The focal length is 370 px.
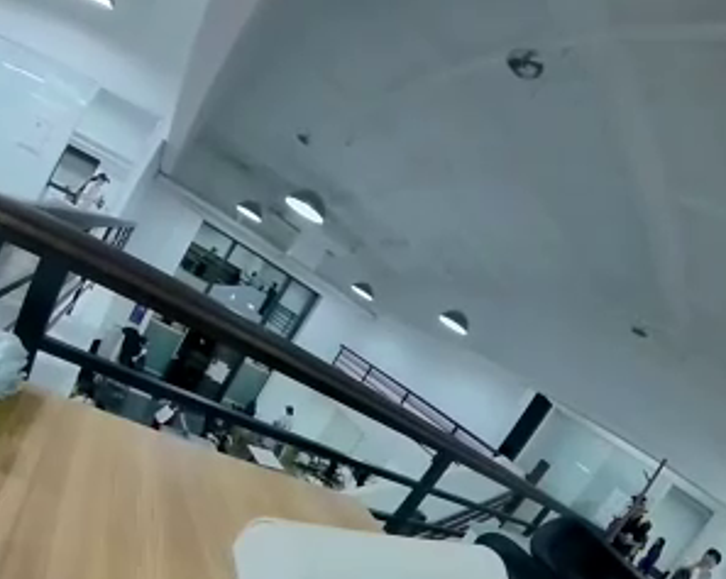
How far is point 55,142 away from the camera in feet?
11.346

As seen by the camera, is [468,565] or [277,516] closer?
[468,565]

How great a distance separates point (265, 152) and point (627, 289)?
202.48 inches

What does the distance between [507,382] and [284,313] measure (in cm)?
403.3

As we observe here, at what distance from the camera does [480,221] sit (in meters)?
4.621

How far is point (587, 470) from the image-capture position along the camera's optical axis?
4.668m

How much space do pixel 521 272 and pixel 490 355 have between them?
5.441 ft

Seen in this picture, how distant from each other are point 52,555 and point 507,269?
18.149 feet

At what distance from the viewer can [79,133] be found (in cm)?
386.8

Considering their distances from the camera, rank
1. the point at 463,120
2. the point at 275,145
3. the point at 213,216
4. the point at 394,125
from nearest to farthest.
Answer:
the point at 463,120 → the point at 394,125 → the point at 275,145 → the point at 213,216

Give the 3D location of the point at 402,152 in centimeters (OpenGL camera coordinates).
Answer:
(44.3, 153.2, -426.8)

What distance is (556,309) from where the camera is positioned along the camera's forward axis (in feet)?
17.065

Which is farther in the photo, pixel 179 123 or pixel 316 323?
pixel 316 323

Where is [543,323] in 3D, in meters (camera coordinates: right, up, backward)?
(2.761, -0.410, -5.508)

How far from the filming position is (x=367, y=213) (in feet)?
19.657

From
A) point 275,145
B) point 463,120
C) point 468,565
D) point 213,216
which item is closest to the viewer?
point 468,565

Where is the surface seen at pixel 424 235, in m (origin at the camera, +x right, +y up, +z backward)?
(0.902, 0.809, -5.703)

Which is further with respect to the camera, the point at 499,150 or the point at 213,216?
the point at 213,216

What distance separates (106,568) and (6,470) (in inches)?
7.17

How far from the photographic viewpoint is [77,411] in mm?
490

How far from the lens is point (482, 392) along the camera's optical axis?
595.3 cm

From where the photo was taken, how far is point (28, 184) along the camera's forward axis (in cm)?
331.2

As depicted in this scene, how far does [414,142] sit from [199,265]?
4139mm
